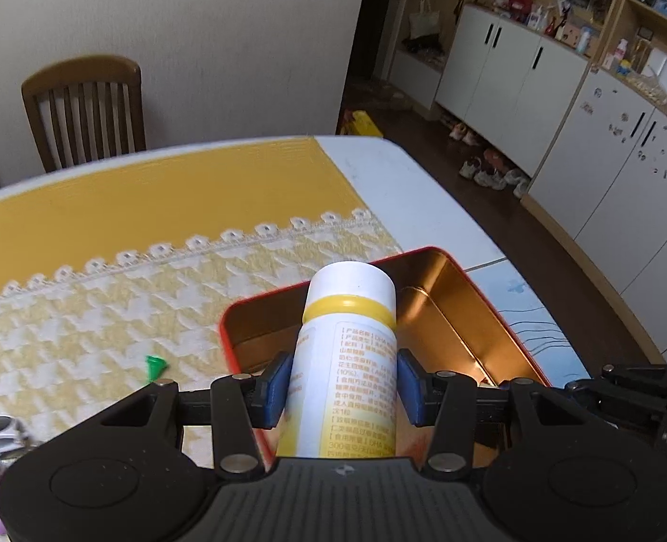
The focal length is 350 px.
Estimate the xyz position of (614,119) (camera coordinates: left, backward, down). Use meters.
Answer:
(-1.353, -1.195, -0.738)

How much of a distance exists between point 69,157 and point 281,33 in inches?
30.54

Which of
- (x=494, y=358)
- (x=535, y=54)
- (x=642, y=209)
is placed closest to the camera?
(x=494, y=358)

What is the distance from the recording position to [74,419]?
194 mm

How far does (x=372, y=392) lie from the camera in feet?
0.384

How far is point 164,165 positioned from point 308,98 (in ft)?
2.976

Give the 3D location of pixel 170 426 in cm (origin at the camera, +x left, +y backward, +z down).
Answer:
(4.1, -7.7, 3.9)

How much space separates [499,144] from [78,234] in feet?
7.269

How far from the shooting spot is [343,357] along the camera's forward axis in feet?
0.410

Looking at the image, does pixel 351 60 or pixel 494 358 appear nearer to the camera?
pixel 494 358

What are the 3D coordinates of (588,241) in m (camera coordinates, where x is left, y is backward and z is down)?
(-1.352, -1.525, -0.160)

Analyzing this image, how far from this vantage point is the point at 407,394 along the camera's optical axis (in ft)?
0.387

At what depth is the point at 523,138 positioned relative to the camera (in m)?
1.752

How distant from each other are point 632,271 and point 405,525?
1948 mm

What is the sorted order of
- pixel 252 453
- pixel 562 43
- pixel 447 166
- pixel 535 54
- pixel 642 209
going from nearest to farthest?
pixel 252 453 → pixel 642 209 → pixel 562 43 → pixel 535 54 → pixel 447 166

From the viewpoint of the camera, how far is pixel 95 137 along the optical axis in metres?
0.820

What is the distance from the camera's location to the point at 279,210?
0.370 meters

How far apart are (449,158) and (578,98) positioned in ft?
3.093

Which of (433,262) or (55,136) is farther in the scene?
(55,136)

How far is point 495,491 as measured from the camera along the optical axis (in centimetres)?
4.8

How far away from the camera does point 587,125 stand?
1.347 metres

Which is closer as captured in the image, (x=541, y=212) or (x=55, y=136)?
(x=55, y=136)

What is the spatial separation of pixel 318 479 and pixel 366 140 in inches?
20.37
